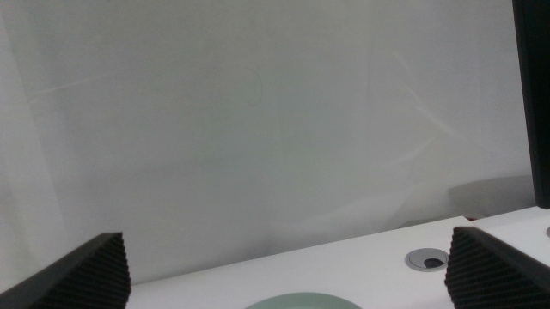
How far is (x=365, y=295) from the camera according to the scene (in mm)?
471

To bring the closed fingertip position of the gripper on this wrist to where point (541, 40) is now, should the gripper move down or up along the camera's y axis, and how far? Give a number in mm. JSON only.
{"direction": "up", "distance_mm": 146}

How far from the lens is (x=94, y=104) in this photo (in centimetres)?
54.4

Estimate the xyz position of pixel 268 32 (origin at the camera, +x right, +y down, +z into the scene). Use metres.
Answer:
(-0.001, -0.178, 0.556)

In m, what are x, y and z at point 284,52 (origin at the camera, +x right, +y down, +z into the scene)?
(0.023, -0.152, 0.567)

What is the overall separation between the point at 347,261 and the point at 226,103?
28.8 cm

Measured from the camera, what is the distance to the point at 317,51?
574 millimetres

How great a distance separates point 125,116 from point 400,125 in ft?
1.383

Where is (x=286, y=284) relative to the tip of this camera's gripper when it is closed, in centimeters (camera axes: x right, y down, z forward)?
(1.6, 14.1, 40.7)

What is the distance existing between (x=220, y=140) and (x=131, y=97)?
13.8cm

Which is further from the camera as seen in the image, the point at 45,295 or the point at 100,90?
the point at 100,90

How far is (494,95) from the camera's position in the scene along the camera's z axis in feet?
2.123

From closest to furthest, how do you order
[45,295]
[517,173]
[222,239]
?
1. [45,295]
2. [222,239]
3. [517,173]

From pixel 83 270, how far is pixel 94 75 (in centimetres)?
50.1

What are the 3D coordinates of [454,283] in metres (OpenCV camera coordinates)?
(0.055, 0.038, 0.116)

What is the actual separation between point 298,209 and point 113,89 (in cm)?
33.0

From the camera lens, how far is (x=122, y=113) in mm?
553

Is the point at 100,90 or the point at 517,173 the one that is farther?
the point at 517,173

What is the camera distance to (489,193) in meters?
0.683

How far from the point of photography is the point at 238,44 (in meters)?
0.554

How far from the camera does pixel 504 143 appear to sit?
670mm

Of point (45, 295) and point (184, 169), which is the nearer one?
point (45, 295)

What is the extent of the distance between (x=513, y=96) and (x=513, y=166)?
0.404 feet

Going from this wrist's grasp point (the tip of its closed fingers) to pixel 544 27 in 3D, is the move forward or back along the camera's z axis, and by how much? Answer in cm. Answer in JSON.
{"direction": "forward", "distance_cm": 26.0}

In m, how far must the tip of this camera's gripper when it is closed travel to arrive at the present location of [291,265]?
0.472

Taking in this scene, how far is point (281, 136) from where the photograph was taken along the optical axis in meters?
0.594

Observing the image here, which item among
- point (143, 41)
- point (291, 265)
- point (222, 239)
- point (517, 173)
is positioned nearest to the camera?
point (143, 41)
